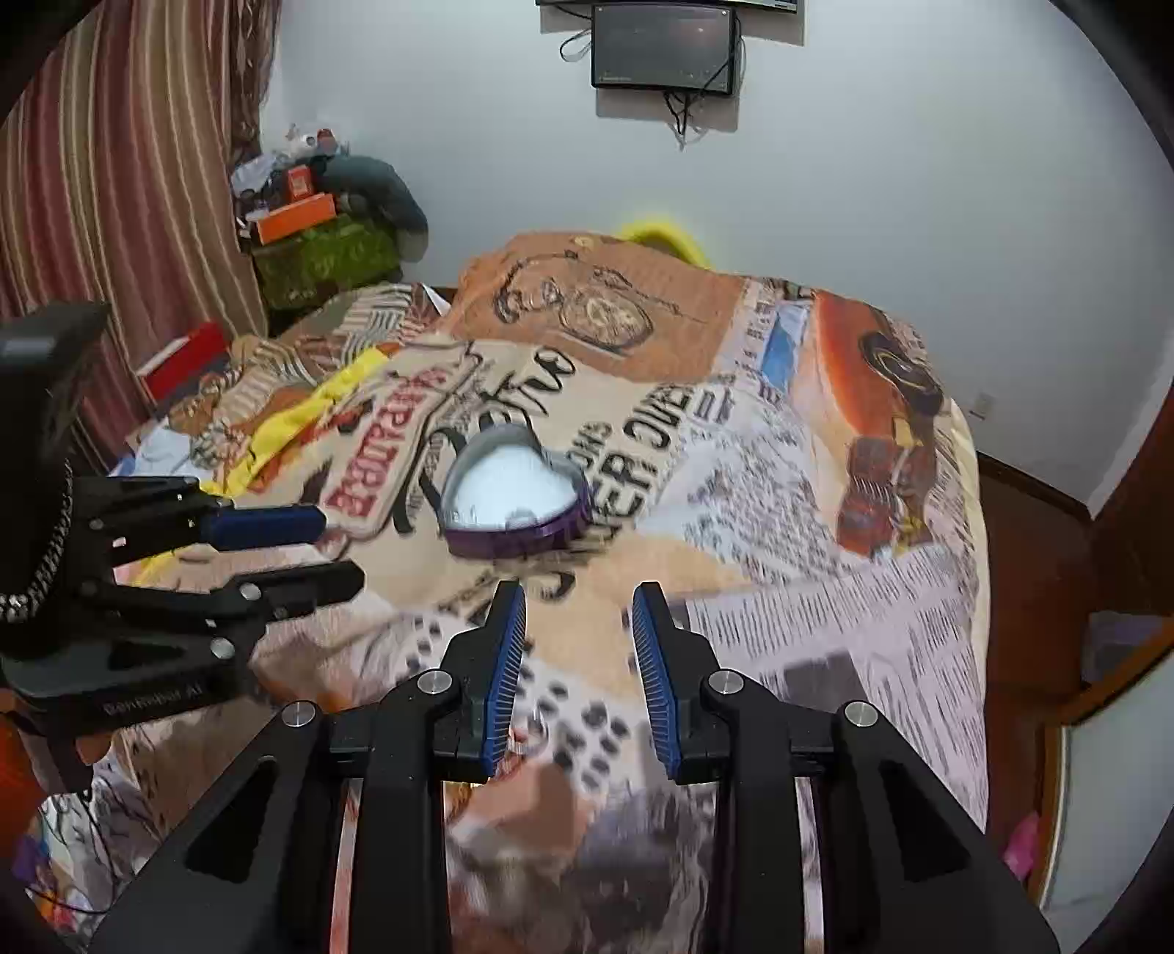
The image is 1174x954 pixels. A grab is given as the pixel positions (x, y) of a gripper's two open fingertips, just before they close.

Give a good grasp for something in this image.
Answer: [[500, 488], [594, 487]]

